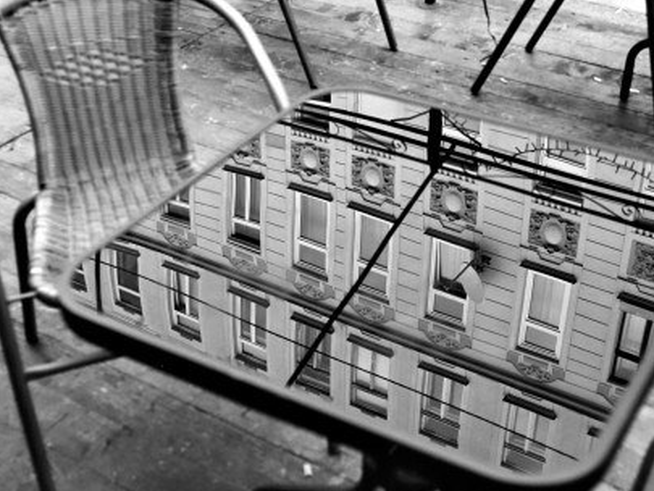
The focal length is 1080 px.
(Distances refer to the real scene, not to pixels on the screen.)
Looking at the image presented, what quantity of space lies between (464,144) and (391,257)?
1.14 ft

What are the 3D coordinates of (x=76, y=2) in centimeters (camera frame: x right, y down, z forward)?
(-47, -46, 206)

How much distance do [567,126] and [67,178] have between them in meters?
1.65

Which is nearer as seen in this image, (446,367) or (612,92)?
(446,367)

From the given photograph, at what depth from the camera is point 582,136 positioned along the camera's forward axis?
314 centimetres

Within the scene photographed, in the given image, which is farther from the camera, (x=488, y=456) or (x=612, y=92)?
(x=612, y=92)

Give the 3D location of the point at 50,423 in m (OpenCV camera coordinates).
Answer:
(-0.55, 0.36, 2.18)

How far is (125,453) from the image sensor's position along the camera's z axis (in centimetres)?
211

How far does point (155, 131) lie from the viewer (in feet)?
7.15

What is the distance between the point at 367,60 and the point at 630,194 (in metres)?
1.78

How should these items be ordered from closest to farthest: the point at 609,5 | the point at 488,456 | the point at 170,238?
the point at 488,456 → the point at 170,238 → the point at 609,5

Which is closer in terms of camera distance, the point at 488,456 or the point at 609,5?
the point at 488,456

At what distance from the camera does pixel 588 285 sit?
1783mm

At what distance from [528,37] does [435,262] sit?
2.07 metres

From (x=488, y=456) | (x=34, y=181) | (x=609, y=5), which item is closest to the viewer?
(x=488, y=456)

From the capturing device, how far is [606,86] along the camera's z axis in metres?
3.40

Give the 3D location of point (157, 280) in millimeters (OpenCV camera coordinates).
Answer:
(-275, 57, 1767)

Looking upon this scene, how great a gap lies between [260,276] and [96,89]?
56 cm

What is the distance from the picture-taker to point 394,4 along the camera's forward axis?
4014 millimetres

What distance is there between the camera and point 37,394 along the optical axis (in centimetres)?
226

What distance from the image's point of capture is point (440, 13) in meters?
3.92

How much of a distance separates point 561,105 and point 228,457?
1.73 m

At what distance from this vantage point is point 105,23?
2089mm
